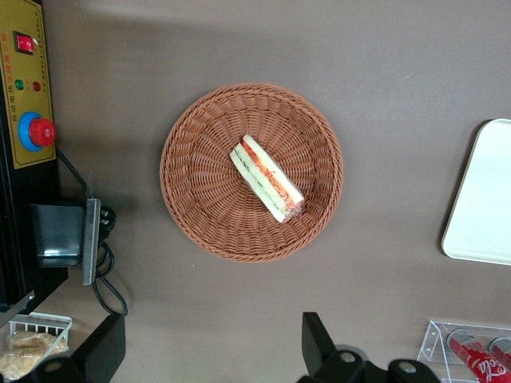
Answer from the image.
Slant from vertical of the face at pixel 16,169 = 5 degrees
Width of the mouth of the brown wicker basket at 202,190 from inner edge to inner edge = 27.3 centimeters
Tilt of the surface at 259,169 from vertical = 48 degrees
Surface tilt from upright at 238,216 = 89 degrees
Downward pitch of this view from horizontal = 76 degrees
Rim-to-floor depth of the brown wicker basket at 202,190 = 4.5 centimeters
